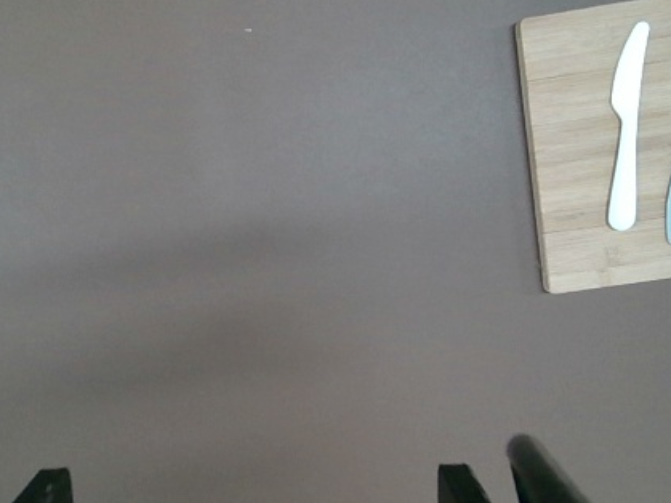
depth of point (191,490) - 59 centimeters
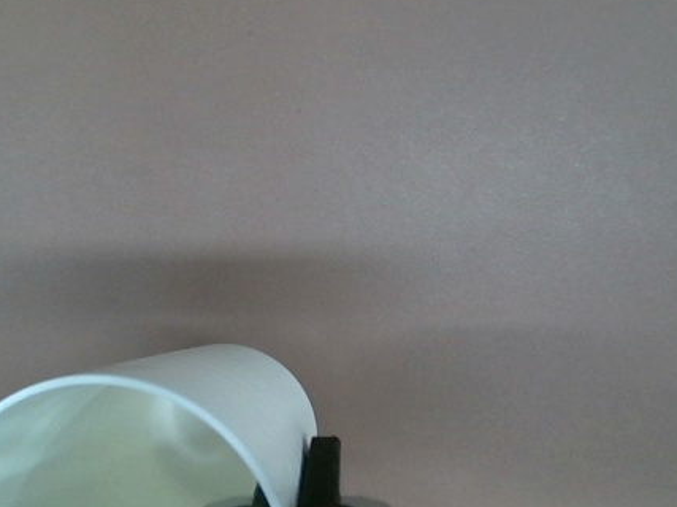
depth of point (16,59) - 28 centimeters
